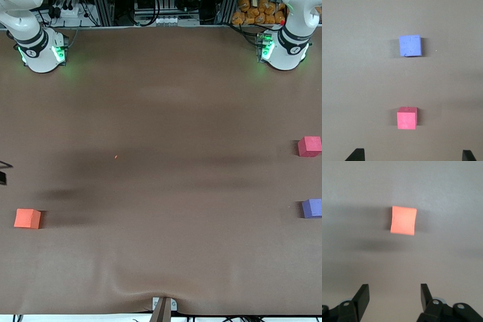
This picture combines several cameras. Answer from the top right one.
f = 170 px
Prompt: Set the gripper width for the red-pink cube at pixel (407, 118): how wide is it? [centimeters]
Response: 6.8

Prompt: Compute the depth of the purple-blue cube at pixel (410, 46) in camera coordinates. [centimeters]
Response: 48.8

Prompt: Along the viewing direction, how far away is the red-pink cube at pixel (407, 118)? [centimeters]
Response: 54.2

